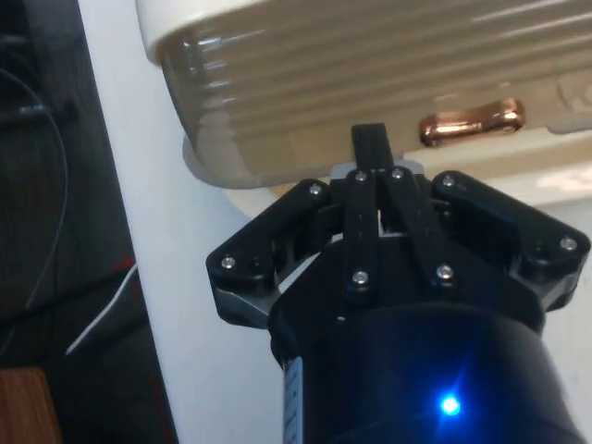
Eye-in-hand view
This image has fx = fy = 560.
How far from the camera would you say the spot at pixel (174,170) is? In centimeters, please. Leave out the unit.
55.5
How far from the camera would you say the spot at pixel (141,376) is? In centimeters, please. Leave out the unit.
159.2
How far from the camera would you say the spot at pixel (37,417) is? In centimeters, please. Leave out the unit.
72.0
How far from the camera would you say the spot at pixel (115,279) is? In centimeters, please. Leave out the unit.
141.1
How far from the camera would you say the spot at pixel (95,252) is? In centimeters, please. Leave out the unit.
151.6
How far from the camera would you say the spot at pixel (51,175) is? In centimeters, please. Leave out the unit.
154.1
